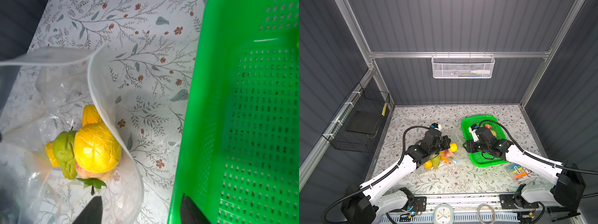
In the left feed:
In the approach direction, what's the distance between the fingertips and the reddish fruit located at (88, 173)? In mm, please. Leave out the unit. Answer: 80
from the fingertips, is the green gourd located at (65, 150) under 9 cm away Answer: No
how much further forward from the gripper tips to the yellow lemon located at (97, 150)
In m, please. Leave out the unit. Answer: 0.072
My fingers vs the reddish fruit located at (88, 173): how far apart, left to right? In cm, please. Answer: 6.9 left
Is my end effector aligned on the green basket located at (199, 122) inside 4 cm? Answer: No
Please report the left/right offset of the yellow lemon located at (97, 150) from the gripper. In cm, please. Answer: 4.9 left
